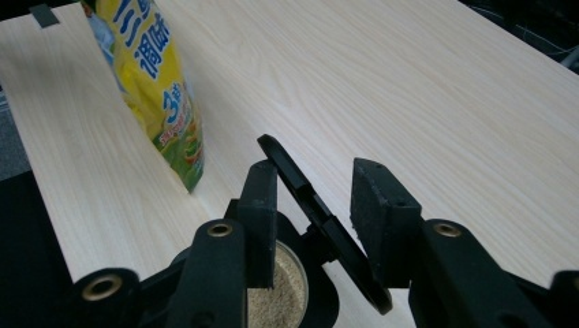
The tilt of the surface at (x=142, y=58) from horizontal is 78 degrees.
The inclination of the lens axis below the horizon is 59 degrees.
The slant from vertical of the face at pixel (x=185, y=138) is 1 degree.
